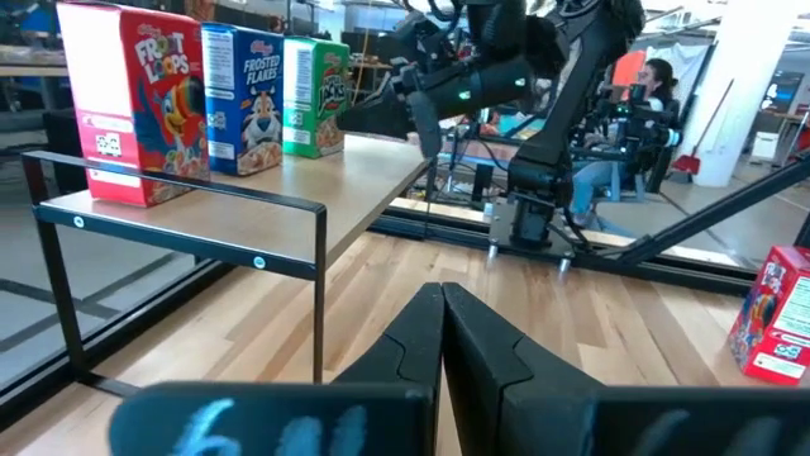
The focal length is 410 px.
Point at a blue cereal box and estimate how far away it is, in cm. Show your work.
Location: (243, 63)
Edge pixels: (242, 28), (242, 175)
Apparent size = 175 - 28 = 147 px
Physical size: about 11.8 cm
Distance = focal length * physical size / apparent size = 410 * 11.8 / 147 = 32.9 cm
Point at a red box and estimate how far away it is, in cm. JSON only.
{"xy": [133, 46], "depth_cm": 23.9}
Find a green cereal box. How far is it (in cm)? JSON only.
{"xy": [317, 57], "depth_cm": 41.7}
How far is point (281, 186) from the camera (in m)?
0.355
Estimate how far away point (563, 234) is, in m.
0.644
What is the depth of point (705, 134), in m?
4.476
